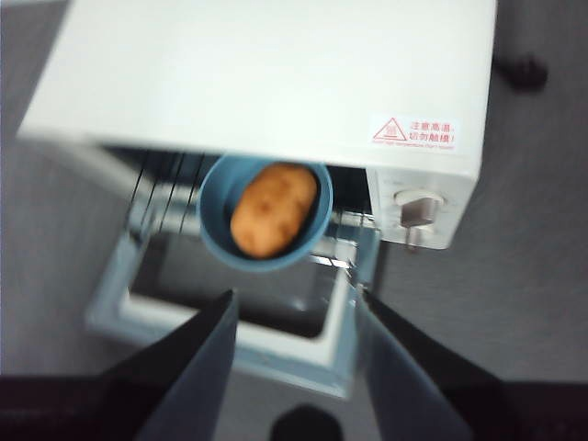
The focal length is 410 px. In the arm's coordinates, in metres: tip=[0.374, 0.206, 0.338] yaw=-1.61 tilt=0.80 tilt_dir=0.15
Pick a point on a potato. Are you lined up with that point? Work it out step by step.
Potato: pixel (273, 209)
Spot straight below the gripper: (356, 368)
Error right in the image: about -0.057 m
Error up in the image: about 0.116 m
Image right, in the arm's axes = (cos(yaw), sin(yaw)) = (cos(-1.61), sin(-1.61)) = (-0.039, -0.999)
Image up, in the arm's axes = (-sin(yaw), cos(yaw)) = (0.999, -0.039)
Move = error right * image right + error up * image up = -0.057 * (-0.039, -0.999) + 0.116 * (0.999, -0.039) = (0.118, 0.052) m
Target = tip + move = (0.374, 0.206) + (0.118, 0.052) = (0.492, 0.258) m
Distance to move = sqrt(0.118^2 + 0.052^2) = 0.129 m
Lined up (within 0.02 m)? 0.129 >= 0.02, so no
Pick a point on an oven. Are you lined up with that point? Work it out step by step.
Oven: pixel (257, 73)
Spot straight below the gripper: (356, 368)
Error right in the image: about -0.054 m
Error up in the image: about 0.191 m
Image right, in the arm's axes = (cos(yaw), sin(yaw)) = (cos(-1.61), sin(-1.61)) = (-0.039, -0.999)
Image up, in the arm's axes = (-sin(yaw), cos(yaw)) = (0.999, -0.039)
Move = error right * image right + error up * image up = -0.054 * (-0.039, -0.999) + 0.191 * (0.999, -0.039) = (0.193, 0.046) m
Target = tip + move = (0.374, 0.206) + (0.193, 0.046) = (0.567, 0.252) m
Distance to move = sqrt(0.193^2 + 0.046^2) = 0.198 m
Lined up (within 0.02 m)? 0.198 >= 0.02, so no
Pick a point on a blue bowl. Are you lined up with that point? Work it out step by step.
Blue bowl: pixel (209, 224)
Spot straight below the gripper: (356, 368)
Error right in the image: about -0.117 m
Error up in the image: about 0.110 m
Image right, in the arm's axes = (cos(yaw), sin(yaw)) = (cos(-1.61), sin(-1.61)) = (-0.039, -0.999)
Image up, in the arm's axes = (-sin(yaw), cos(yaw)) = (0.999, -0.039)
Move = error right * image right + error up * image up = -0.117 * (-0.039, -0.999) + 0.110 * (0.999, -0.039) = (0.114, 0.113) m
Target = tip + move = (0.374, 0.206) + (0.114, 0.113) = (0.488, 0.319) m
Distance to move = sqrt(0.114^2 + 0.113^2) = 0.161 m
Lined up (within 0.02 m)? 0.161 >= 0.02, so no
